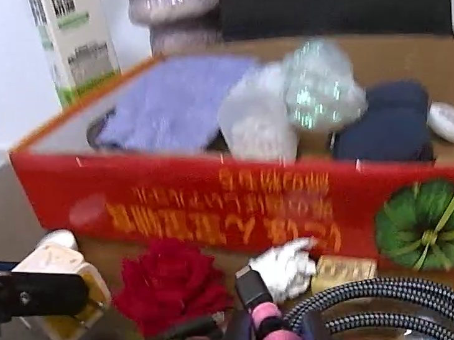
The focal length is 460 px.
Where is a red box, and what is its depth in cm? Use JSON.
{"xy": [262, 206], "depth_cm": 24.2}
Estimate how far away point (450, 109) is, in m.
0.360
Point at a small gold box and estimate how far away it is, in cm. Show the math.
Position in the image: (346, 269)
Opposite edges: (315, 275), (373, 260)
Size in pixels = √((373 - 315)² + (275 - 260)²) = 60 px
Actual size ≈ 3.2 cm
Depth = focal length · actual size / size in pixels = 460 · 3.2 / 60 = 24.5 cm
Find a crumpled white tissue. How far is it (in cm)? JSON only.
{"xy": [284, 261], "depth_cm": 22.9}
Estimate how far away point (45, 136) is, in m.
0.329
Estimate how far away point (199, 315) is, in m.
0.220
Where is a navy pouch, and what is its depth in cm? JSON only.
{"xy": [390, 128], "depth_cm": 31.5}
